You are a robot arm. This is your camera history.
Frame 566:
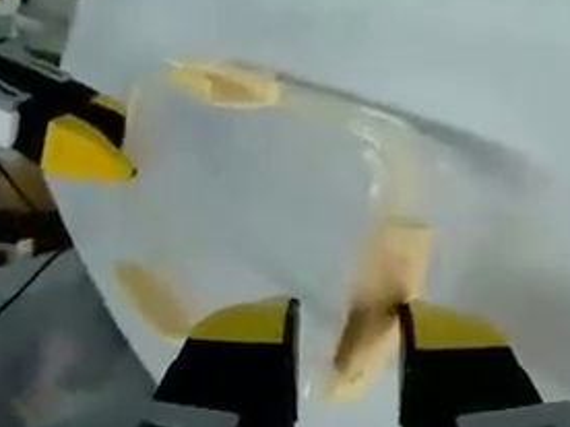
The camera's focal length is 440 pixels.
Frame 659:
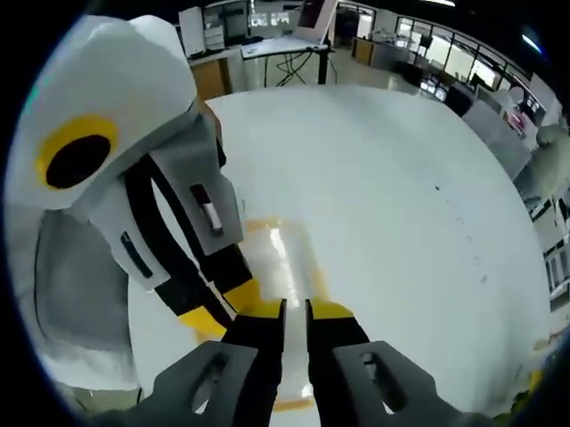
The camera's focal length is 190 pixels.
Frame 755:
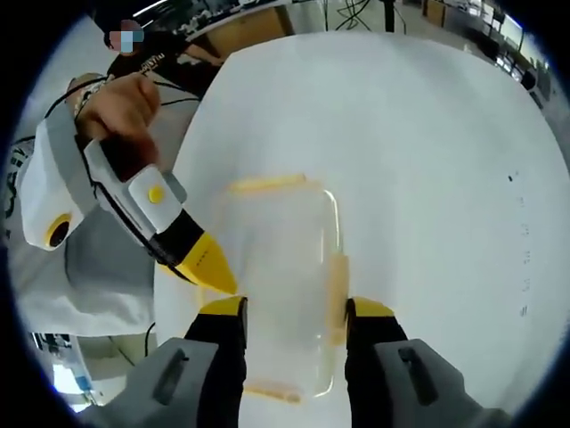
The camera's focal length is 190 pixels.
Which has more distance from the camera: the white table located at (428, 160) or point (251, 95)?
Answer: Point (251, 95).
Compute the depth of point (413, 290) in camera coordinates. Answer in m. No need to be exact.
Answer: 0.16m.
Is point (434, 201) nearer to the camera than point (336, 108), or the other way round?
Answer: Point (434, 201).
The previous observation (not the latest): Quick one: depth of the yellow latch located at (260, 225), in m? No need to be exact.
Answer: 0.26m.
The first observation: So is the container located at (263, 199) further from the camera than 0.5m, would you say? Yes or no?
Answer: No.
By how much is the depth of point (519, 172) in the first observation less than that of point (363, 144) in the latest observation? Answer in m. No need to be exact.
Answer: 0.06m.
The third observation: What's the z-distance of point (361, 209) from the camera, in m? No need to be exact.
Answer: 0.19m.
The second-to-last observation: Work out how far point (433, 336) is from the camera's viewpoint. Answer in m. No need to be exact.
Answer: 0.17m.
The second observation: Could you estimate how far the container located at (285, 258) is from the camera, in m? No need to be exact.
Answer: 0.24m.
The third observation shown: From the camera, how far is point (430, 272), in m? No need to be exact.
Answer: 0.16m.
